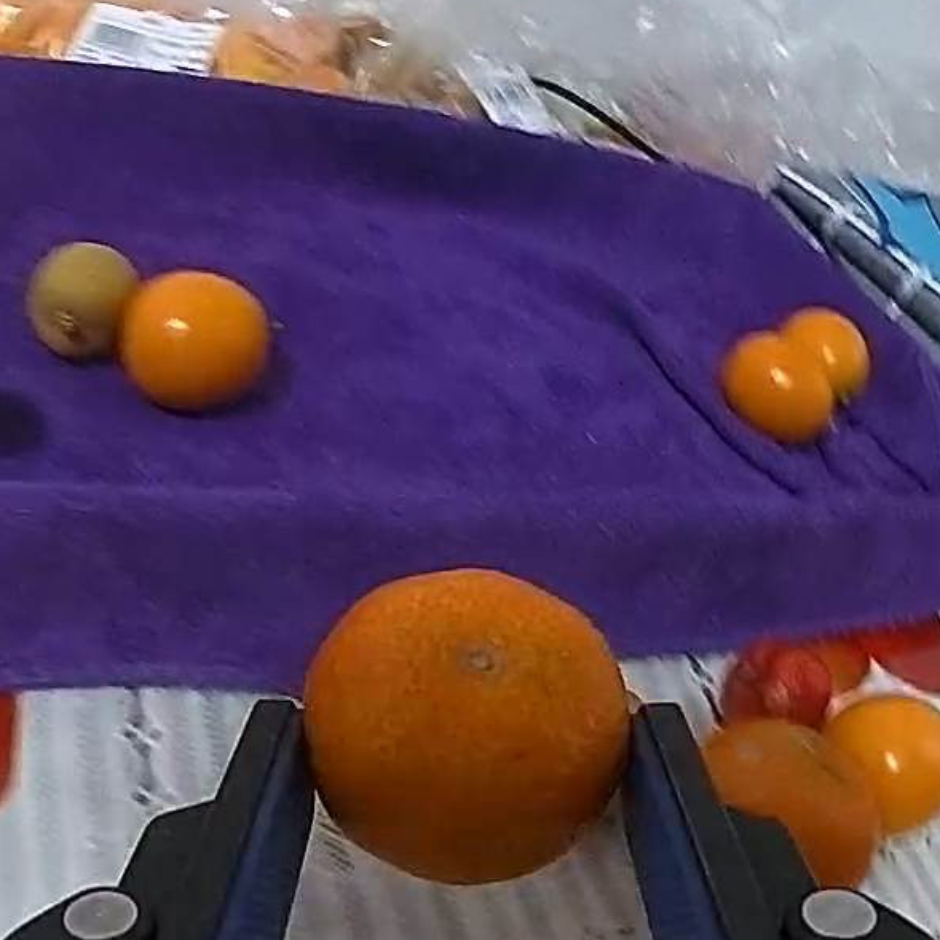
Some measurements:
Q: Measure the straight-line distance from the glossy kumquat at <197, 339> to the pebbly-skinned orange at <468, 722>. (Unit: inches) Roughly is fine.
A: About 5 in apart.
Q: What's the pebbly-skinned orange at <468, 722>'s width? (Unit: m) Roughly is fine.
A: About 0.04 m.
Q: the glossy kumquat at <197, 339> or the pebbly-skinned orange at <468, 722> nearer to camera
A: That's the pebbly-skinned orange.
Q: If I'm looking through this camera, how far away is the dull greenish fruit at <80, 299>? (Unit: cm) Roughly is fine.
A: Around 21 cm.
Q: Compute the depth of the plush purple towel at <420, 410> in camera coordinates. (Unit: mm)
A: 251 mm or so.
